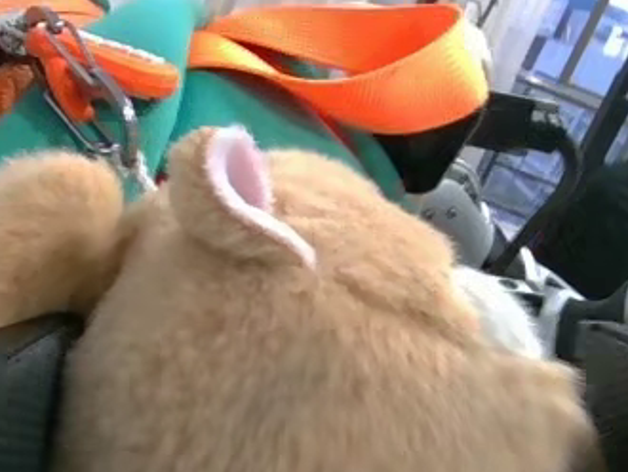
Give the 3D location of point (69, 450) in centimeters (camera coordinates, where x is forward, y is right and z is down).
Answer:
(7.9, -2.7, 2.3)

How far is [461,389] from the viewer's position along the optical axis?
81 mm

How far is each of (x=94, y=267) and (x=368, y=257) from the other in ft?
0.109

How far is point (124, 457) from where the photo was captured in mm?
78

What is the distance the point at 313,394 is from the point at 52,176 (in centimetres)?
4.3

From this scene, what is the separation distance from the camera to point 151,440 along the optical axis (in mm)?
79

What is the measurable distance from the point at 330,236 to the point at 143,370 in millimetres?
26

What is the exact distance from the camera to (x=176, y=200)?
8.3 cm

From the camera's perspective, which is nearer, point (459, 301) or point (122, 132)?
point (459, 301)

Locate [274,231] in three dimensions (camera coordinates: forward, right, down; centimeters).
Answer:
(8.1, -0.4, 0.0)

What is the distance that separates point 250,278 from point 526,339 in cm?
3.6

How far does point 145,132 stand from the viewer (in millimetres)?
136

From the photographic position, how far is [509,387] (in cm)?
8.2

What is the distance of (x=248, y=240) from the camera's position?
0.080m

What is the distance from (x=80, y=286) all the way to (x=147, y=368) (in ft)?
0.058

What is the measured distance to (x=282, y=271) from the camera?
0.081 meters

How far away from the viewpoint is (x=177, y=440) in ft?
0.257

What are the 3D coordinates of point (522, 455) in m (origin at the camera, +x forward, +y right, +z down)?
(0.079, 0.022, 0.023)

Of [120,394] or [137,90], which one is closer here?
[120,394]
